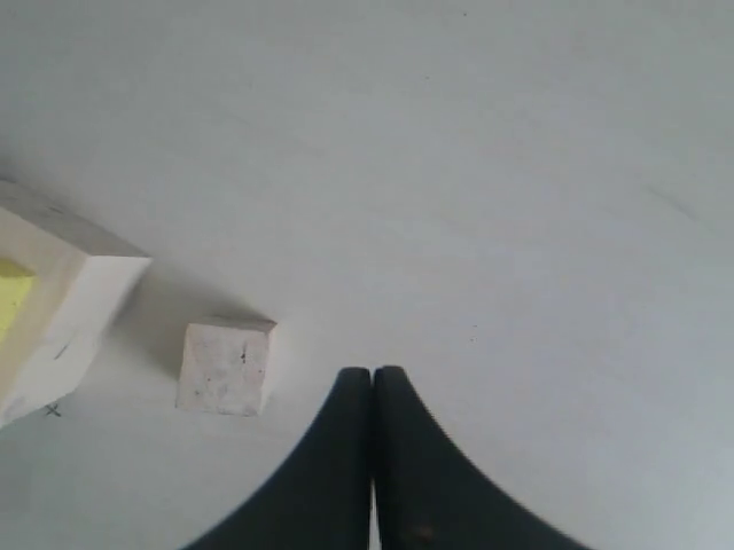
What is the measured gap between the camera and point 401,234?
30.8 cm

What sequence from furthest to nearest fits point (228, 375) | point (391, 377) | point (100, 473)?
point (100, 473) > point (228, 375) > point (391, 377)

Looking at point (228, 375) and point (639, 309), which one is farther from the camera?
point (639, 309)

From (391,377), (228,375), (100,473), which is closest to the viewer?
(391,377)

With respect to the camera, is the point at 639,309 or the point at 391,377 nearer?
the point at 391,377

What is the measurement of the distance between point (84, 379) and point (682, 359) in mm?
322

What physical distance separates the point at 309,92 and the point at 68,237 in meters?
0.14

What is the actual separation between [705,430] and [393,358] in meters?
0.18

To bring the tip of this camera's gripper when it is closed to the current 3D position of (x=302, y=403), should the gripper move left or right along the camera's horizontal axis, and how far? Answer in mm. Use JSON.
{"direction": "left", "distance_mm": 35}

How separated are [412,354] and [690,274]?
16.2 cm

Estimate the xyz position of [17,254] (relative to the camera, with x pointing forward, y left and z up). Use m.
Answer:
(0.220, 0.134, -0.001)

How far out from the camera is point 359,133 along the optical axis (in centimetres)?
31.0

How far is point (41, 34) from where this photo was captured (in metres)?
0.30

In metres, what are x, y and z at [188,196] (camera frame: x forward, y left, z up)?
(0.303, 0.094, 0.030)

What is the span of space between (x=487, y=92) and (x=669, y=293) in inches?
5.92

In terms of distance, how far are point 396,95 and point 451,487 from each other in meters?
0.27

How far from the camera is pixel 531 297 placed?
0.31m

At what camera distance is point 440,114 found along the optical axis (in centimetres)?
31.4

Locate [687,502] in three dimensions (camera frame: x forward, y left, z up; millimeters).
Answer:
(310, -175, -136)

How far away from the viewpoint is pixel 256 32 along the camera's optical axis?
0.31 m

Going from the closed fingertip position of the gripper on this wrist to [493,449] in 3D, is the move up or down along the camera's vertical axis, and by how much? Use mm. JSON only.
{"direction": "down", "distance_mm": 72}

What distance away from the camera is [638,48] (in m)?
0.33

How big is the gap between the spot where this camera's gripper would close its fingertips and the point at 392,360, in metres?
0.19

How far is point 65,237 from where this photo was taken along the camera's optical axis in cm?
23.4

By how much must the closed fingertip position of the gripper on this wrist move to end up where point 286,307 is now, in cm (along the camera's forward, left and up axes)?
(18.3, 4.4, 0.4)

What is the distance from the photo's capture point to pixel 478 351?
0.31 meters
